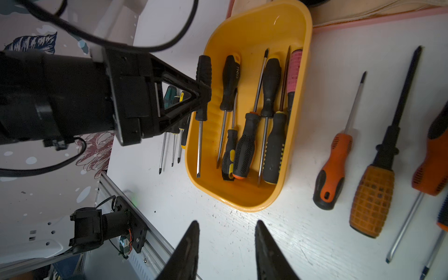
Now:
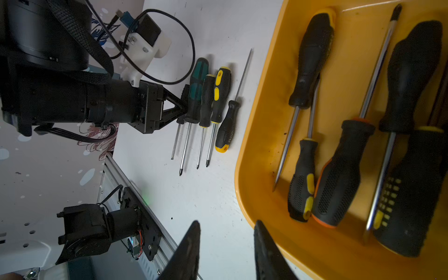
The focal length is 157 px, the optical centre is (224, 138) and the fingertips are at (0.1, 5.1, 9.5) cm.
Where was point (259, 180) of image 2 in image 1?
[207, 161]
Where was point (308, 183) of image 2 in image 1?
[230, 155]
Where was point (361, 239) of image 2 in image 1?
[257, 184]
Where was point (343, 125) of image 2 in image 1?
[245, 116]
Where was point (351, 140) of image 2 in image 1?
[248, 124]
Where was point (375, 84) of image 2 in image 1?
[259, 92]
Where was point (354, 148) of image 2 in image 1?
[250, 129]
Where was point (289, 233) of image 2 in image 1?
[225, 189]
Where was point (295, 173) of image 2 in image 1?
[225, 151]
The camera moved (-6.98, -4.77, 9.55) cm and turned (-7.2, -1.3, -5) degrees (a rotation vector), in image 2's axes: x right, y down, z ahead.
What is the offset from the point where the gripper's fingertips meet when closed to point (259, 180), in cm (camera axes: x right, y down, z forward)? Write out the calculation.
Same point in image 1: (207, 161)
Lens distortion: small
Corrected for the turn = (207, 161) rotated by (7.2, 1.3, 5) degrees = (210, 140)
Shift in x = 210 - 259 = -49 px
Pixels from centre = 210 - 224 = -14 px
Depth = (focal length × move right - pixels from centre × move ahead) / shift = (157 × (-6.98) - (-14) × 9.55) / (-49) = (-1095.86 - (-133.7)) / (-49) = -962.16 / (-49) = 19.6 cm
Right of the camera ≈ 4.5 cm
Down from the camera ≈ 4.8 cm
Offset = (right, down, depth) - fingertips = (4.5, 4.8, 19.6) - (0.1, 5.1, 9.5) = (4.4, -0.3, 10.1) cm
Between the fingers? no
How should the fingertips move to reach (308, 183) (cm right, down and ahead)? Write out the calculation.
Same point in image 1: (230, 155)
Lens distortion: small
Corrected for the turn = (230, 155) rotated by (7.2, 1.3, 5) degrees = (233, 136)
Shift in x = 233 - 308 = -75 px
Pixels from centre = 233 - 224 = 9 px
Depth = (focal length × move right - pixels from centre × move ahead) / shift = (157 × (-6.98) - 9 × 9.55) / (-75) = (-1095.86 - 85.95) / (-75) = -1181.81 / (-75) = 15.8 cm
Right of the camera ≈ 8.5 cm
Down from the camera ≈ 4.2 cm
Offset = (right, down, depth) - fingertips = (8.5, 4.2, 15.8) - (0.1, 5.1, 9.5) = (8.4, -0.9, 6.3) cm
Between the fingers? no
